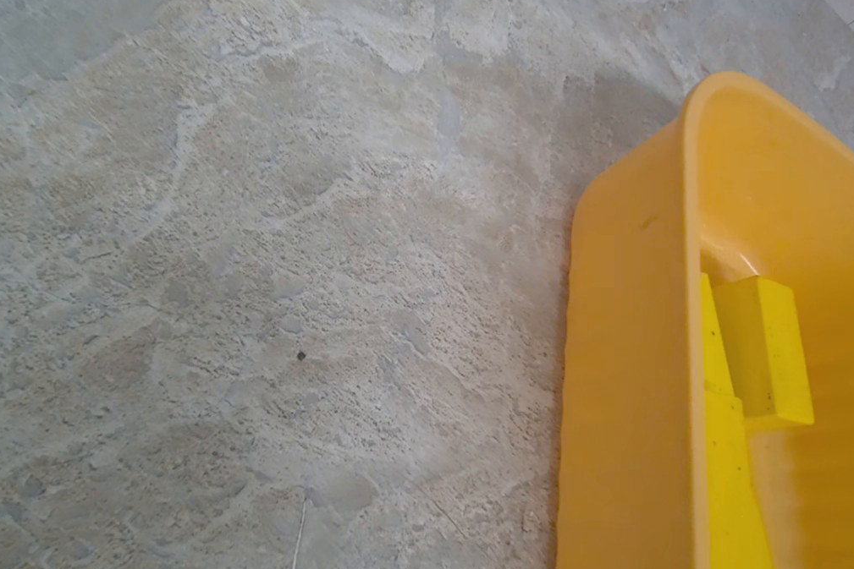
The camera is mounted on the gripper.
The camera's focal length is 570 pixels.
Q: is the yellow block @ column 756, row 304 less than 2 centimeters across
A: no
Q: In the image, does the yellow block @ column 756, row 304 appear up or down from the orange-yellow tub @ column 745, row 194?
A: down
